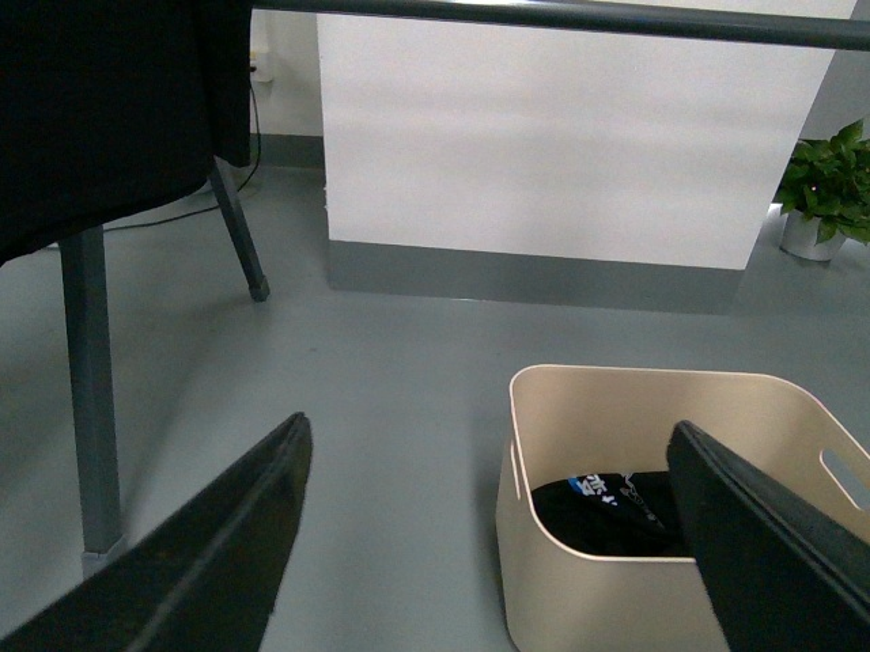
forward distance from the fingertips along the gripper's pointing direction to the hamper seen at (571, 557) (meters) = 0.23
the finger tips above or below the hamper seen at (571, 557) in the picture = above
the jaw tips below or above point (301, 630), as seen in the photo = above
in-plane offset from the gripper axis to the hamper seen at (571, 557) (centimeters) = right: 11, down: 33
